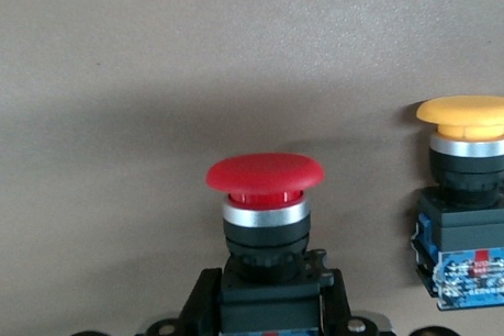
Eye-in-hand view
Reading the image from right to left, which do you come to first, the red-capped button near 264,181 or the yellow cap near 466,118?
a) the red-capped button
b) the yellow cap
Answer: b
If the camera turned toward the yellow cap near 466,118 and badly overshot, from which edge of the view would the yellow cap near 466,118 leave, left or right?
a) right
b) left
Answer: b
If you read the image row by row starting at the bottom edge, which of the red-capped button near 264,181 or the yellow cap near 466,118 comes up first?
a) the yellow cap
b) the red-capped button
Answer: b
